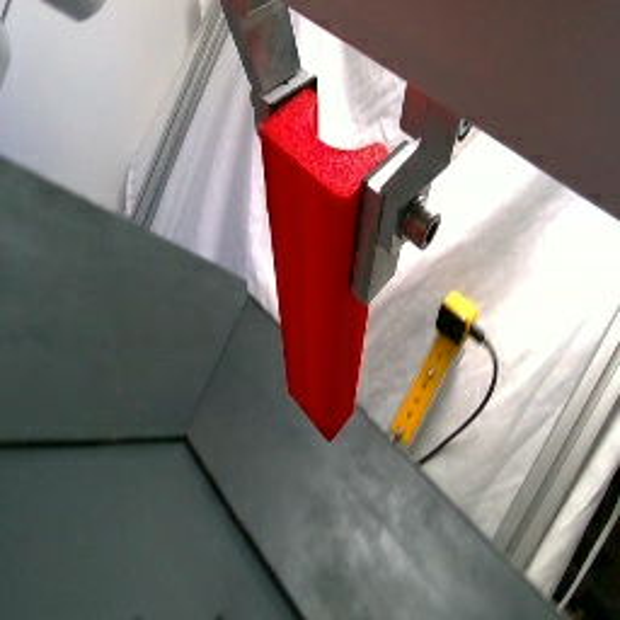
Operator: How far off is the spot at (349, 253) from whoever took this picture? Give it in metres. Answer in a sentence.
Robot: Along the camera's viewing axis, the spot at (349, 253) is 0.126 metres out.
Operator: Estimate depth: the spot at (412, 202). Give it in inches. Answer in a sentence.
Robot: The spot at (412, 202) has a depth from the camera of 4.3 inches.
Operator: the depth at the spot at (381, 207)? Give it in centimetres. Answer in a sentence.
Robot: The z-distance from the camera to the spot at (381, 207) is 10.8 centimetres.
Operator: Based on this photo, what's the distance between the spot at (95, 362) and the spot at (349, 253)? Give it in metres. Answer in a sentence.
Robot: The distance from the spot at (95, 362) to the spot at (349, 253) is 0.386 metres.
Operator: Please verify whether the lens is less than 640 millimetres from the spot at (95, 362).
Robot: yes
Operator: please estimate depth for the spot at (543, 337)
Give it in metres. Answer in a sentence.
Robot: The distance between the lens and the spot at (543, 337) is 0.527 metres.
